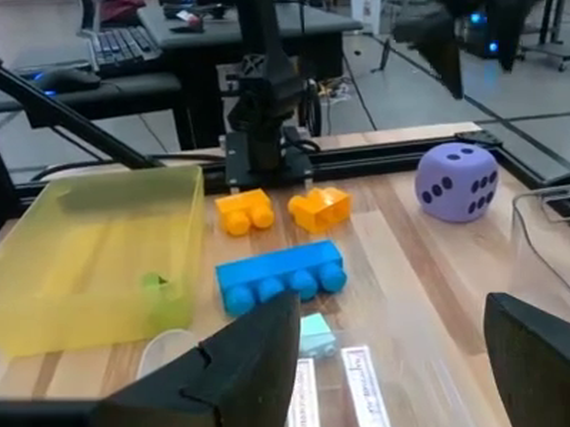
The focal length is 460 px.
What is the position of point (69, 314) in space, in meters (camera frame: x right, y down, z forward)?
(-0.183, 0.087, 0.424)

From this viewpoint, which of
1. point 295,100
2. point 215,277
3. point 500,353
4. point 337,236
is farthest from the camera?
point 295,100

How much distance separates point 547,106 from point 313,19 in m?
2.988

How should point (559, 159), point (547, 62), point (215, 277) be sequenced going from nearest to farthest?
point (215, 277) → point (559, 159) → point (547, 62)

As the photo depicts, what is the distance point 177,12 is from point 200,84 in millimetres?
311

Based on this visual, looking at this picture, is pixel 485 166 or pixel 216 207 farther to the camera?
pixel 216 207

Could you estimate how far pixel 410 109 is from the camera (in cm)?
342.7

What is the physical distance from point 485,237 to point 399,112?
3.002 m

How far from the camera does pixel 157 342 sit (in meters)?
0.446

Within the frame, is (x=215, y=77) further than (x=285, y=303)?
Yes

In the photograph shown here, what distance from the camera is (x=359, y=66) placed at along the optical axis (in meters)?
4.452

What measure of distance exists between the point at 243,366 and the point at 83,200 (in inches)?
24.81

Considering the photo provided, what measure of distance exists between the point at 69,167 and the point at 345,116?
271.9 cm

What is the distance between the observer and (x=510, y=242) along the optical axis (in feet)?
1.736

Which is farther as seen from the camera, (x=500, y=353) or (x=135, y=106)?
(x=135, y=106)

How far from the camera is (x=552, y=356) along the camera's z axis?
0.070 m

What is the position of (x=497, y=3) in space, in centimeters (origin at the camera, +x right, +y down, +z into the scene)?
(21.2, -21.0, 44.5)

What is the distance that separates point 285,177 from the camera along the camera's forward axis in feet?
2.253

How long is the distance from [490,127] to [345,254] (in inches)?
116.80

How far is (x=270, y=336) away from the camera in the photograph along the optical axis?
0.081 metres

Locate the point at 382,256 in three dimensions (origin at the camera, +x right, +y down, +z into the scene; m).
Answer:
(0.113, 0.050, 0.529)

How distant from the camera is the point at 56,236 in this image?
0.595 metres

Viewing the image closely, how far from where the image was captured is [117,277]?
54.2 cm
